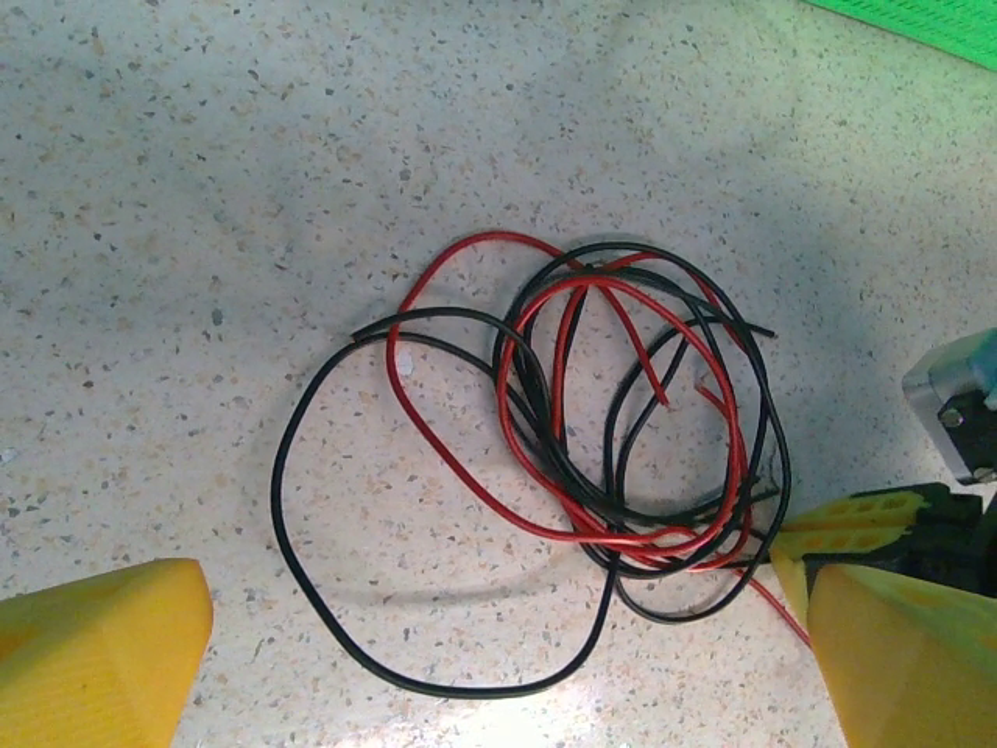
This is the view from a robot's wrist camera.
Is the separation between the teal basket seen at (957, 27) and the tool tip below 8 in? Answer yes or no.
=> No.
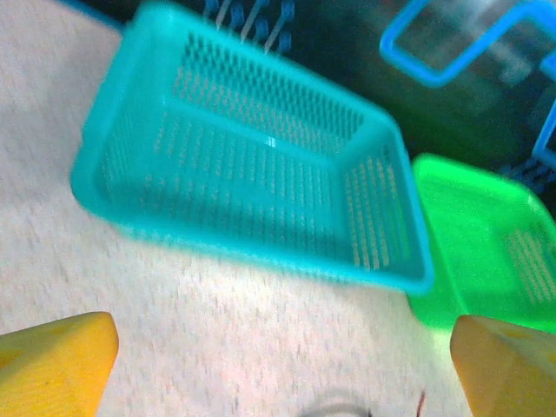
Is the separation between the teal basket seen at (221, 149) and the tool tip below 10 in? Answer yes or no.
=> No.
